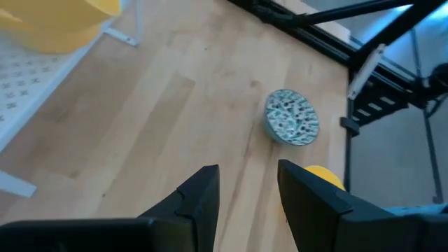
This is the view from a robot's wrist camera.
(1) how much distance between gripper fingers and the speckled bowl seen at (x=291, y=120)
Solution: 39.9 cm in a straight line.
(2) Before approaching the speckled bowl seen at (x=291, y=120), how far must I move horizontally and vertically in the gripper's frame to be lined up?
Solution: Move the gripper 12.9 cm right and 9.3 cm down.
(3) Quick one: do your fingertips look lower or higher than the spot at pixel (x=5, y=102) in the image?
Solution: The fingertips are lower in the image.
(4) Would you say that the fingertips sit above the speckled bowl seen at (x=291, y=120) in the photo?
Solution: No.
